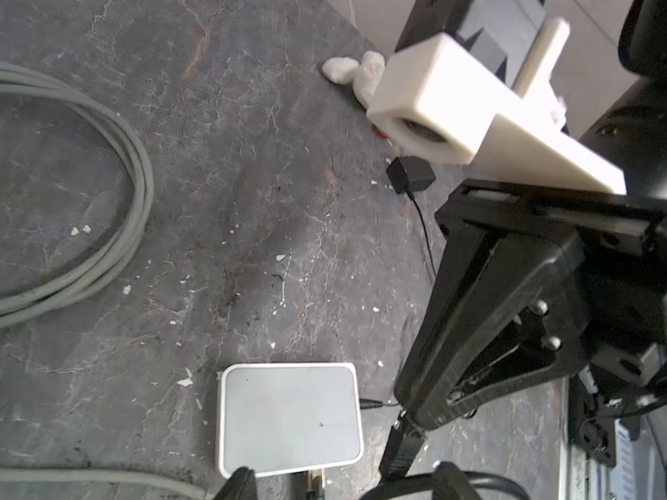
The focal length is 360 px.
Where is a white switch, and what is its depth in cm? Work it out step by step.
Pixel: (288, 412)
Opposite edges: (216, 421), (360, 419)
Size in pixels = sqrt((360 - 216)^2 + (421 - 419)^2) = 144 px
Physical size ≈ 10.5 cm
Depth = focal length * physical size / size in pixels = 360 * 10.5 / 144 = 26.2 cm
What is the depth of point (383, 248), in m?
0.39
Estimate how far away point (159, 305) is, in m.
0.26
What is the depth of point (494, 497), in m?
0.34
